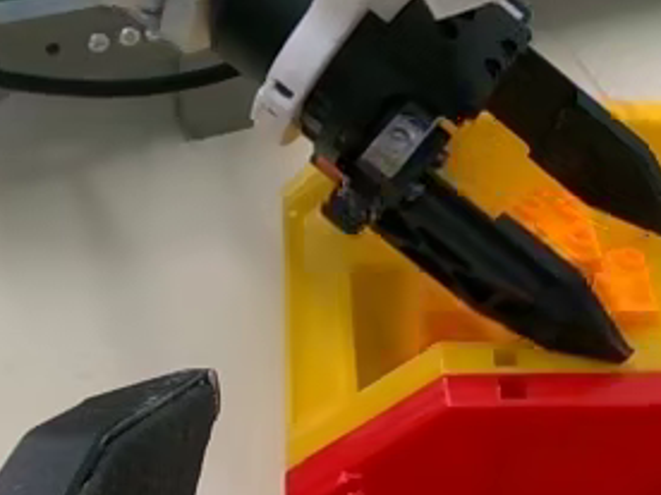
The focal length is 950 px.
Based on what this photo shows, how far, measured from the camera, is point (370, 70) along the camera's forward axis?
235 mm

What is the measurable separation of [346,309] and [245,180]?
12.0cm

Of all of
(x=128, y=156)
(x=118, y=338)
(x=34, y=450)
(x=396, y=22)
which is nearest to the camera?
(x=34, y=450)

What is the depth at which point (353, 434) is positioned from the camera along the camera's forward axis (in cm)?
25.3

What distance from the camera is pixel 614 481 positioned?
26.3 cm

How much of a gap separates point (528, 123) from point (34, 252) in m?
0.19

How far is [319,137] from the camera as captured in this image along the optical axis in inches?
9.88

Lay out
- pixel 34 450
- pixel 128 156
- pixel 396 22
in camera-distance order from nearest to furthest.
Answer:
pixel 34 450 < pixel 396 22 < pixel 128 156

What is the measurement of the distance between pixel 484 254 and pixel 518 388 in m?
0.04

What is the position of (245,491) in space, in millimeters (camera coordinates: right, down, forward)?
(-27, 78, 303)

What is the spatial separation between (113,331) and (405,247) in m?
0.14

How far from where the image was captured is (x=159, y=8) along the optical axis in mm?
262

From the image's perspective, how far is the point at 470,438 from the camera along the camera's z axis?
0.24 meters

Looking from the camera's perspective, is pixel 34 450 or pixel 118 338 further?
pixel 118 338

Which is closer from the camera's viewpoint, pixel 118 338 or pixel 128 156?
pixel 118 338

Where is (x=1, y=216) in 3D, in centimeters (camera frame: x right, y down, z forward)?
(-12.4, -1.1, 37.6)

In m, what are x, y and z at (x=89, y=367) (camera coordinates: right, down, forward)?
(-0.081, 0.041, 0.332)

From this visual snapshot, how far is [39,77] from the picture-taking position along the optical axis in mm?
350

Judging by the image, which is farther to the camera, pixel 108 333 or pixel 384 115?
pixel 108 333

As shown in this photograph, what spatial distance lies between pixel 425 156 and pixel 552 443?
0.08m

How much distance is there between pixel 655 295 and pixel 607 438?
0.13 meters

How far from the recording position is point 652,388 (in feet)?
0.78

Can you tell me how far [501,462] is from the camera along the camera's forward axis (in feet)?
0.83
